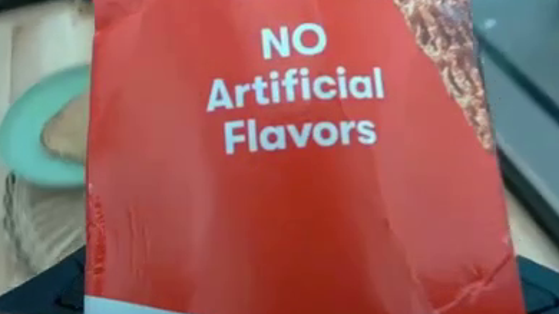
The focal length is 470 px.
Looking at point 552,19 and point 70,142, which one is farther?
point 552,19

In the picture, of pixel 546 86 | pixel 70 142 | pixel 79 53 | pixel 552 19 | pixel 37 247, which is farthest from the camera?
pixel 552 19

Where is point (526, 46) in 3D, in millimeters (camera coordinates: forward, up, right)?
(1962, 454, 1007)

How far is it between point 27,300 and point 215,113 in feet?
0.11

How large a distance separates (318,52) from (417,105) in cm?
1.5

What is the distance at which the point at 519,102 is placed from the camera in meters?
1.77

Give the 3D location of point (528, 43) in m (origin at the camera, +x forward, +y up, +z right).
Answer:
(1.976, 0.469, 1.019)

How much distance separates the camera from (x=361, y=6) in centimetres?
6.4

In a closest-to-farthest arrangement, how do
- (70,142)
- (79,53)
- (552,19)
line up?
(70,142) → (79,53) → (552,19)

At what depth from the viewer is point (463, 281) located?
0.06 m

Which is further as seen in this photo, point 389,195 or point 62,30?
point 62,30

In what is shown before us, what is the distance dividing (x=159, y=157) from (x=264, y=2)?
0.99 inches

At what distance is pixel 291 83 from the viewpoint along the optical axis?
0.198ft

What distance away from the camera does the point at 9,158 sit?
0.49 meters

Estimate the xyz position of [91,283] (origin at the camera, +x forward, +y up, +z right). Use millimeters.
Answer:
(61, -17, -26)

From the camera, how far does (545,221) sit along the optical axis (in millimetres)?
510

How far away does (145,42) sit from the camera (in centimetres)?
6.3

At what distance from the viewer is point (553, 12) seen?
83.38 inches

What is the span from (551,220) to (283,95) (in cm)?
53.5

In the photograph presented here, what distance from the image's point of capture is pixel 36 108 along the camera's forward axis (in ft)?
1.80

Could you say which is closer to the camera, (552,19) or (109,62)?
(109,62)

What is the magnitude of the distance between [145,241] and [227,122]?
0.02 meters
